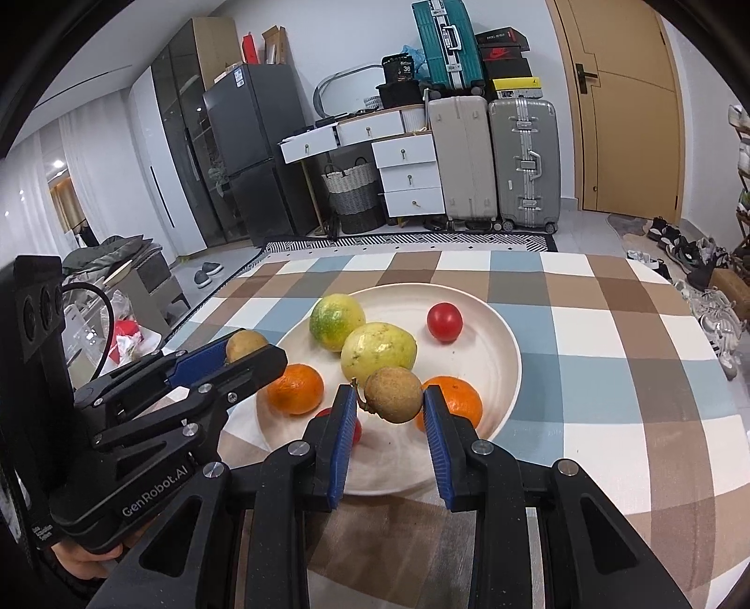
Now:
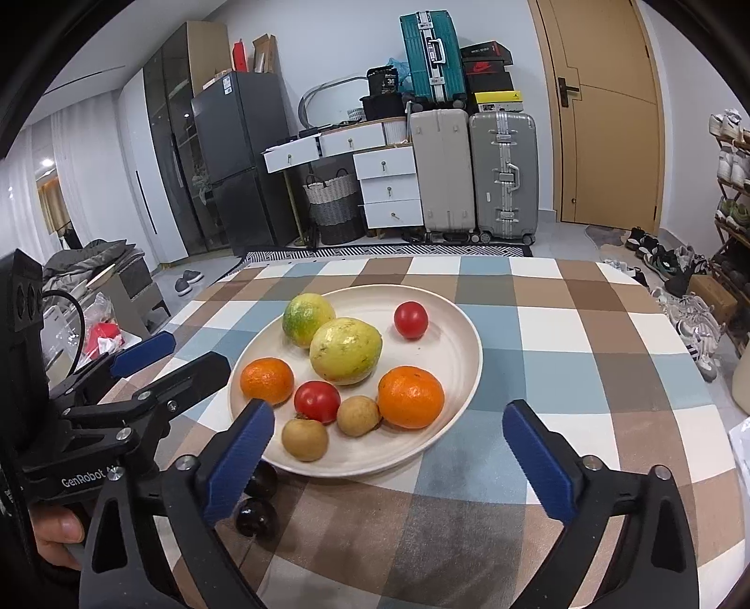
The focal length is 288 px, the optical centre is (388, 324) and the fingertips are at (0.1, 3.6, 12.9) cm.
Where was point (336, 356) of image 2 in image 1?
[370, 364]
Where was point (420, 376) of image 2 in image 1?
[459, 388]
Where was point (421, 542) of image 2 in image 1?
[455, 555]
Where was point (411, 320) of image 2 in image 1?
[445, 323]
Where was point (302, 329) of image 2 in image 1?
[331, 332]
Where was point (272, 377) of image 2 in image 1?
[301, 386]
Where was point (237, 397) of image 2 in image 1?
[265, 407]
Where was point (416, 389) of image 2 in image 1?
[455, 403]
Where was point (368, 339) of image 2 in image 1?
[403, 346]
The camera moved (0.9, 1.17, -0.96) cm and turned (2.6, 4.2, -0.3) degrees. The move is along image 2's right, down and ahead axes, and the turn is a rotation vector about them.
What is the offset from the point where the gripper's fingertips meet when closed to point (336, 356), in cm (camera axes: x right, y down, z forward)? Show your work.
In image 1: (370, 364)
Lens distortion: small
Corrected for the turn = (370, 364) rotated by (-2.6, -4.2, 0.3) degrees = (348, 378)
Parallax in y = 378 − 356 = 22 px
Pixels from centre = 378 − 324 = 54 px
Depth = (focal length × move down − pixels from centre × move ahead) ÷ parallax = (288 × 1.17 − 54 × (-0.96)) ÷ 22 = (336.96 − (-51.84)) ÷ 22 = 388.8 ÷ 22 = 17.7 cm
Right of the camera = (x − centre x) × depth ÷ focal length = (336 − 388) × 17.7 ÷ 288 = -3.2 cm
Down from the camera = (y − centre y) × depth ÷ focal length = (356 − 324) × 17.7 ÷ 288 = 2.0 cm
From the fingertips = (right, down, depth) − fingertips = (-3.2, 2.0, 17.7) − (0.1, 3.6, 12.9) = (-3.3, -1.6, 4.8) cm
Would the fingertips close on that exact spot? no
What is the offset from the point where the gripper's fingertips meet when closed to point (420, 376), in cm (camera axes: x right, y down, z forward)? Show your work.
In image 1: (459, 388)
Lens distortion: small
Corrected for the turn = (459, 388) rotated by (-2.6, -4.2, 0.3) degrees = (437, 401)
Parallax in y = 401 − 376 = 25 px
Pixels from centre = 401 − 324 = 77 px
Depth = (focal length × move down − pixels from centre × move ahead) ÷ parallax = (288 × 1.17 − 77 × (-0.96)) ÷ 25 = (336.96 − (-73.92)) ÷ 25 = 410.88 ÷ 25 = 16.4 cm
Right of the camera = (x − centre x) × depth ÷ focal length = (420 − 388) × 16.4 ÷ 288 = 1.8 cm
Down from the camera = (y − centre y) × depth ÷ focal length = (376 − 324) × 16.4 ÷ 288 = 3.0 cm
From the fingertips = (right, down, depth) − fingertips = (1.8, 3.0, 16.4) − (0.1, 3.6, 12.9) = (1.7, -0.6, 3.5) cm
Would the fingertips close on that exact spot? no
